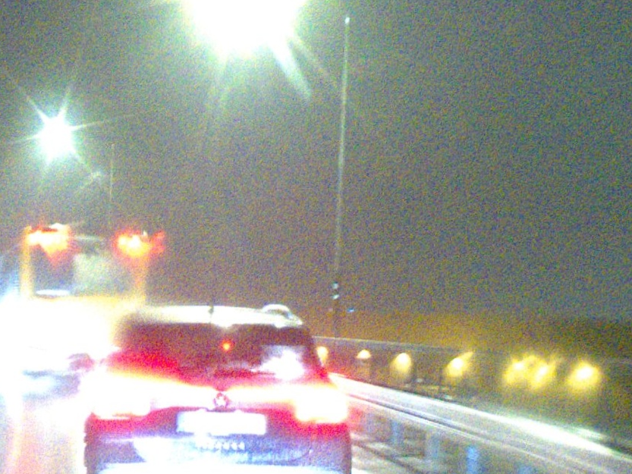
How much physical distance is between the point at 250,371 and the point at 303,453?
53cm

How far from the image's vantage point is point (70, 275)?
75.4 ft

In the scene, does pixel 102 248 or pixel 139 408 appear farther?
pixel 102 248

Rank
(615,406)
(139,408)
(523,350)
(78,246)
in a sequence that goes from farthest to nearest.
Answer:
1. (78,246)
2. (523,350)
3. (615,406)
4. (139,408)

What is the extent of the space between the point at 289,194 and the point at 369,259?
0.60 meters

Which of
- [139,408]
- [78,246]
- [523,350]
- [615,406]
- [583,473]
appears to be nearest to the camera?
[139,408]

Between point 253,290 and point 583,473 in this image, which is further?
point 583,473

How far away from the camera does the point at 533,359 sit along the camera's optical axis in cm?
1707

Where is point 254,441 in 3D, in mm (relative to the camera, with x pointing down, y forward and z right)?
(1075, 6742, -339)

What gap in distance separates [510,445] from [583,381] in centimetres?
664

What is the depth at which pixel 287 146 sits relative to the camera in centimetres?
701

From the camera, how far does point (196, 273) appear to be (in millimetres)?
6754

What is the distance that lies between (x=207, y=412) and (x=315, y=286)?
0.93 metres

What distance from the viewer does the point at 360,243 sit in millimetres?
7008

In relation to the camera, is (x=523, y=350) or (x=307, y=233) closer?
(x=307, y=233)

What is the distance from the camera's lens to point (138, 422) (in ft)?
22.0

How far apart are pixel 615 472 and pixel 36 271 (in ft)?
55.6

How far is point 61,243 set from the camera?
905 inches

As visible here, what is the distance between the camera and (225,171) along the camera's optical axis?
6888 millimetres

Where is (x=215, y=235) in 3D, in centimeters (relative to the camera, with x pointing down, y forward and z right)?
(-1, 675, -56)

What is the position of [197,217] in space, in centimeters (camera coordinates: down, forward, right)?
(-11, 693, -67)

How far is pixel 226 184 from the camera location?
22.4 feet

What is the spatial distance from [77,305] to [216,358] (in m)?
16.7
